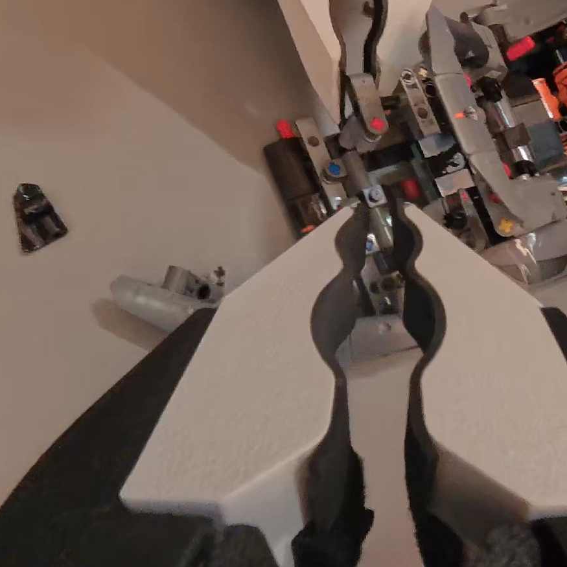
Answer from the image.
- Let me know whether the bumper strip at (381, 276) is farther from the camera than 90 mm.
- yes
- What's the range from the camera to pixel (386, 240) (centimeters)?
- Estimated at 18.4 cm.
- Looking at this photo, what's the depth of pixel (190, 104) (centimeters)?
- About 21.3 cm.
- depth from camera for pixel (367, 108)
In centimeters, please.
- 16.8 cm from the camera.
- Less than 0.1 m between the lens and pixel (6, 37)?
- no
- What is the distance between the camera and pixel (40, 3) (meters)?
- It's 0.210 m away.
